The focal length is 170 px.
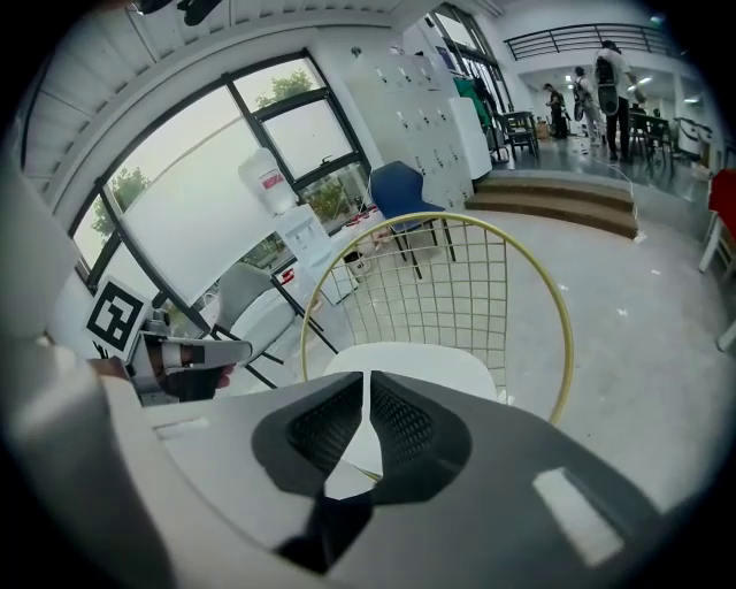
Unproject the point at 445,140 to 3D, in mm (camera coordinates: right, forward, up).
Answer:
(792, 1375, 1526)

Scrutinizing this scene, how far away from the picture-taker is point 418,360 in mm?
388

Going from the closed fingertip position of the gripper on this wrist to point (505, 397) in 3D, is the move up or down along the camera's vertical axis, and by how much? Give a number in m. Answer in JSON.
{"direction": "down", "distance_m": 0.380}

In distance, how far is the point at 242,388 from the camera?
1.266 metres

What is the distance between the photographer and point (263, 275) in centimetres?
97.3

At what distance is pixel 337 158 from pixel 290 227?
115.8cm

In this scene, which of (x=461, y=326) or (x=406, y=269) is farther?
(x=406, y=269)

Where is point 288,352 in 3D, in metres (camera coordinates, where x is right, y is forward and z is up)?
(-0.663, 1.324, -0.520)

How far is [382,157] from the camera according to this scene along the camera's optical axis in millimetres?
1550

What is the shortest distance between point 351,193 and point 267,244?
1156mm

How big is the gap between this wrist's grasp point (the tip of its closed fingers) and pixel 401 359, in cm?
33.6

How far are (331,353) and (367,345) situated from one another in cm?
76.6

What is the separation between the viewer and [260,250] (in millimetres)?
1700

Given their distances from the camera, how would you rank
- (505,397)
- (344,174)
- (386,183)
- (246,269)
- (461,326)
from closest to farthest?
(505,397)
(461,326)
(246,269)
(386,183)
(344,174)

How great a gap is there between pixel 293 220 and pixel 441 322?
1172mm

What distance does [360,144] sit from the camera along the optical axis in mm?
1627

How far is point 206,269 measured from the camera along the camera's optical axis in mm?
1443

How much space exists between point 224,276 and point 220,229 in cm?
86.2

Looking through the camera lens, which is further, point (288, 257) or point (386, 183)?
point (288, 257)

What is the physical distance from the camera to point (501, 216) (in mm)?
1425

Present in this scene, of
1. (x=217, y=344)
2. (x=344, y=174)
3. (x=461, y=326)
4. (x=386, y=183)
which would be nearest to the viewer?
(x=217, y=344)

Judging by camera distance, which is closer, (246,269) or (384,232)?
(246,269)

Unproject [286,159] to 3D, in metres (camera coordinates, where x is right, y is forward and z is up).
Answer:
(-0.822, 1.427, 1.322)

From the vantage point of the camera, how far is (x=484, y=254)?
1170 mm

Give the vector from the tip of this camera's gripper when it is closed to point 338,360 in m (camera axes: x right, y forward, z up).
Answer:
(-0.073, 0.344, -0.140)

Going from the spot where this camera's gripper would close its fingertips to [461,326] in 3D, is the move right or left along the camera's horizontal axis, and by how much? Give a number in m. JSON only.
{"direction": "right", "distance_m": 0.518}

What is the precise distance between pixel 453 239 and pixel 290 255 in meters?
1.757
